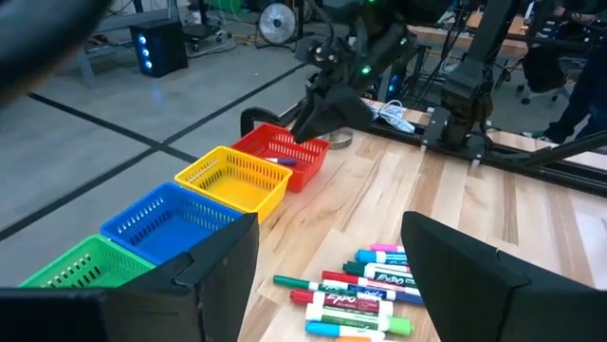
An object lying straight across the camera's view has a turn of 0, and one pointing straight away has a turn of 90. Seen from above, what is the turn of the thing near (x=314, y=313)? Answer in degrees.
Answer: 8 degrees.
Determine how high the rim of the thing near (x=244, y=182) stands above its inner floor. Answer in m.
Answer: 0.053 m.
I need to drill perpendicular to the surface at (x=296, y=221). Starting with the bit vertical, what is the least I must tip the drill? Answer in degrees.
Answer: 0 degrees.
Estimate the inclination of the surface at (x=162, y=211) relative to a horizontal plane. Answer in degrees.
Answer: 81 degrees.
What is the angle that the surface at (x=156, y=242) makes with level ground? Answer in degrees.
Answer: 5 degrees.
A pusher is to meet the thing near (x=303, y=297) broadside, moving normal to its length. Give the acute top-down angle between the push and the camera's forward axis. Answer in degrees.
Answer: 8 degrees.
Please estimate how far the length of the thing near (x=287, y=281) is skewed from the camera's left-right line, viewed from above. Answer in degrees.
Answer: 13 degrees.
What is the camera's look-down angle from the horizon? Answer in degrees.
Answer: 37 degrees.
